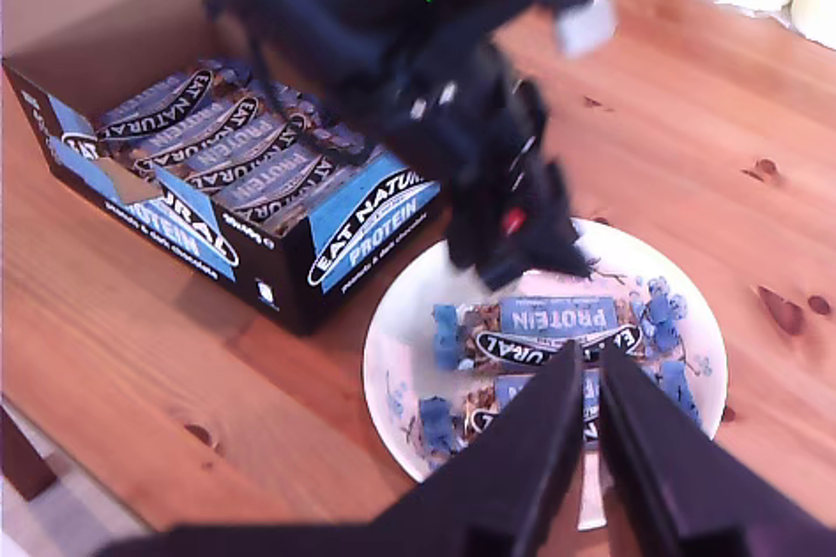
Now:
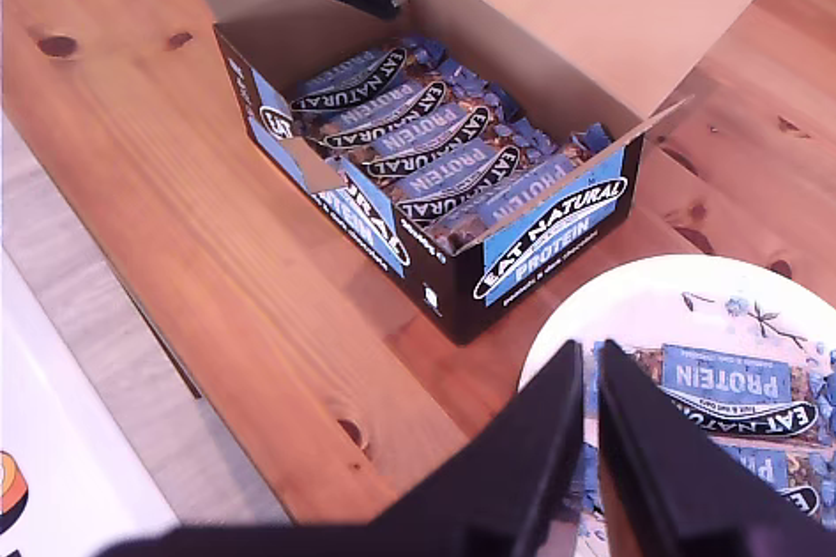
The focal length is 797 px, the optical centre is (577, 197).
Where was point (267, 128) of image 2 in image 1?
[72, 151]
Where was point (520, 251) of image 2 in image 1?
[350, 234]
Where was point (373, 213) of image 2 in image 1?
[194, 217]
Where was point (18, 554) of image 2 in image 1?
out of view
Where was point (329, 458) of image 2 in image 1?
[180, 463]
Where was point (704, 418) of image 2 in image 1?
[543, 354]
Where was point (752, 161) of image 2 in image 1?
[564, 137]
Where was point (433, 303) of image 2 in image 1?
[269, 298]
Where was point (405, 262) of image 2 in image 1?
[234, 262]
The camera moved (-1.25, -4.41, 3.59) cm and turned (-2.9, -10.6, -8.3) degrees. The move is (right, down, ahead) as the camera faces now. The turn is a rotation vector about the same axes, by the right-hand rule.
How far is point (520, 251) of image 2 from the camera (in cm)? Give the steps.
In image 1: (350, 234)
Lens distortion: small
Without the rotation = (350, 234) rotated by (2.9, 10.6, 8.3) degrees = (503, 172)
Parallax in y = 172 - 251 = -79 px
Pixels from centre = 172 - 197 = -25 px
Depth = (focal length * move down - pixels from centre * move ahead) / parallax = (797 * (-4.41) - (-25) * 3.59) / (-79) = (-3514.77 - (-89.75)) / (-79) = -3425.02 / (-79) = 43.4 cm
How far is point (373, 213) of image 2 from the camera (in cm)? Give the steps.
In image 1: (194, 217)
Lens distortion: small
Without the rotation = (194, 217) rotated by (2.9, 10.6, 8.3) degrees = (365, 135)
Parallax in y = 135 - 213 = -78 px
Pixels from centre = 135 - 197 = -62 px
Depth = (focal length * move down - pixels from centre * move ahead) / parallax = (797 * (-4.41) - (-62) * 3.59) / (-78) = (-3514.77 - (-222.58)) / (-78) = -3292.19 / (-78) = 42.2 cm
